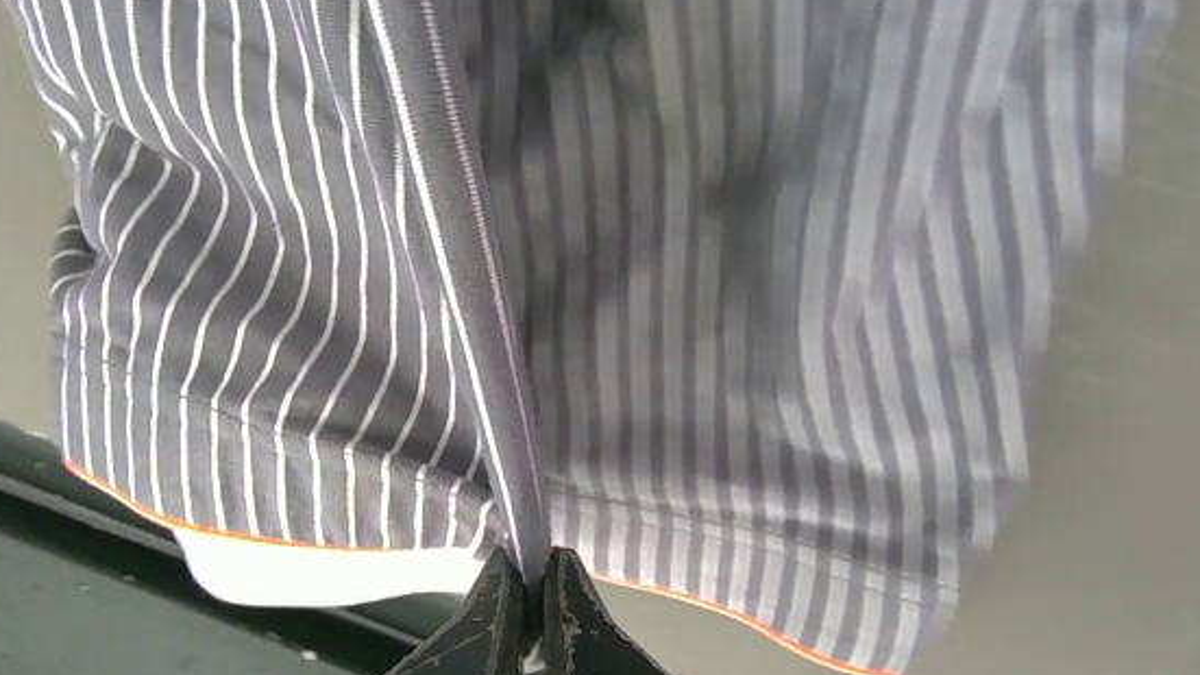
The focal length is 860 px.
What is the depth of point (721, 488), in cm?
17.0
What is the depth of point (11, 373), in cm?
21.7
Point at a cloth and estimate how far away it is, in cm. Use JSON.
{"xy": [639, 244], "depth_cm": 15.4}
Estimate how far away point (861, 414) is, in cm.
15.5
